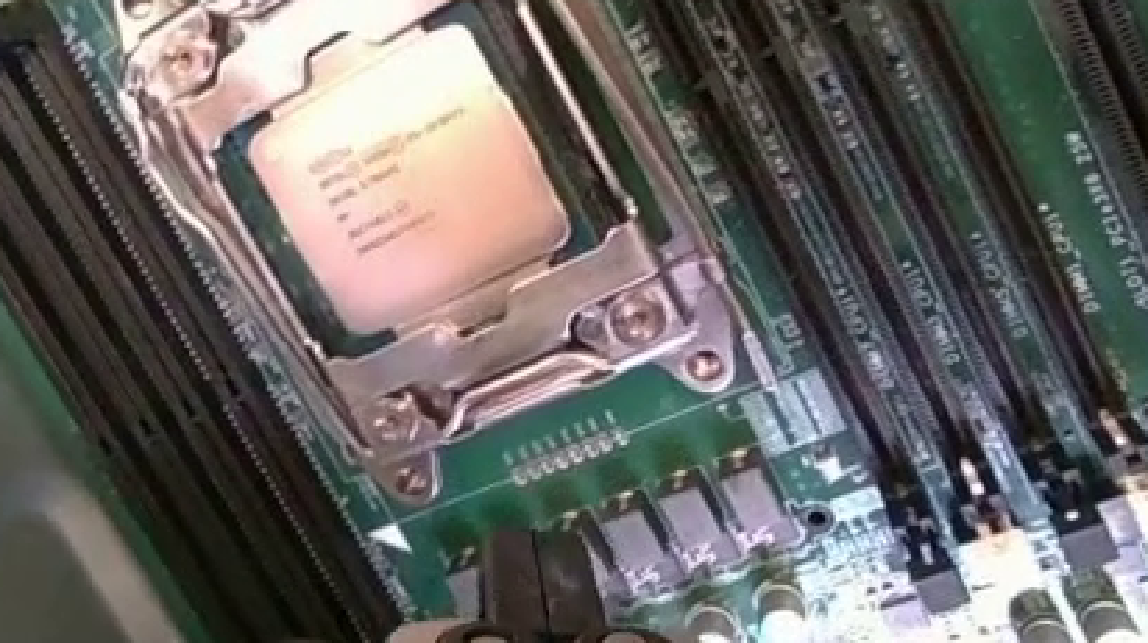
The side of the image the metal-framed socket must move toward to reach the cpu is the left.
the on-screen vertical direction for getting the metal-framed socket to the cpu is up
